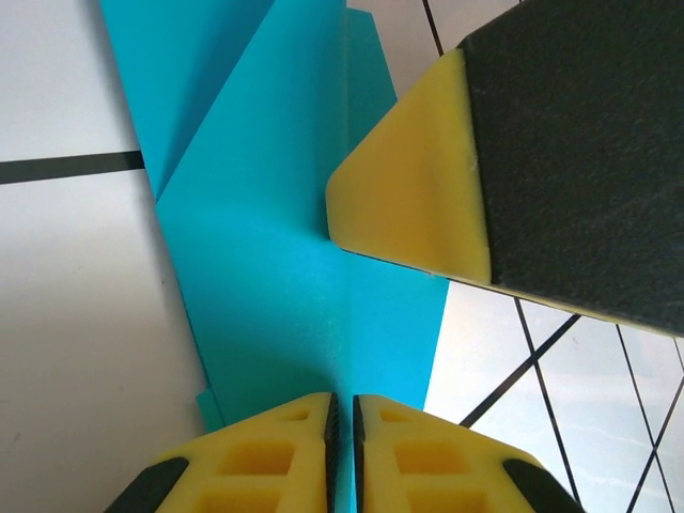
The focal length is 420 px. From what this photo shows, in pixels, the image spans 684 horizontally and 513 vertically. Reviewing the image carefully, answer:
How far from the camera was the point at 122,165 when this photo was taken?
0.283 ft

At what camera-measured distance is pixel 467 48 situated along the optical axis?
5.7cm

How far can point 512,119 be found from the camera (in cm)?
5.2

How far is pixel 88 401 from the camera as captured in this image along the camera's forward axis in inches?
2.97

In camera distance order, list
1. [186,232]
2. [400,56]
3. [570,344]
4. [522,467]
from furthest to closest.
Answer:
1. [570,344]
2. [400,56]
3. [186,232]
4. [522,467]

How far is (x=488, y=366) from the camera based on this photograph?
155mm

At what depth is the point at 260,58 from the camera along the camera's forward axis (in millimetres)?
108

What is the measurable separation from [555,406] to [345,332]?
12.4cm

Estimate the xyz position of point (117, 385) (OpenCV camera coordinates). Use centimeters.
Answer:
(-4.2, 2.4, 7.9)

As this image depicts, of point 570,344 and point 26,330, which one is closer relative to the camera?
point 26,330

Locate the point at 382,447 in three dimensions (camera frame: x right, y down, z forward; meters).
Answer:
(0.007, 0.030, 0.068)

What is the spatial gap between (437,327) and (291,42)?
0.095 meters

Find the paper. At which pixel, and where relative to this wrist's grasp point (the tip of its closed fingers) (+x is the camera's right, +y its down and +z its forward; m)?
(266, 246), offset (-0.019, -0.037, 0.005)

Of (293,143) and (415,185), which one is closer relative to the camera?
(415,185)

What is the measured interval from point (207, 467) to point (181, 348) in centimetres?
3.1

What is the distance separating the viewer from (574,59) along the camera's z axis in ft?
0.153

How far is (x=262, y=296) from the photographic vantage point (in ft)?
0.320

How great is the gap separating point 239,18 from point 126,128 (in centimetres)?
4.5
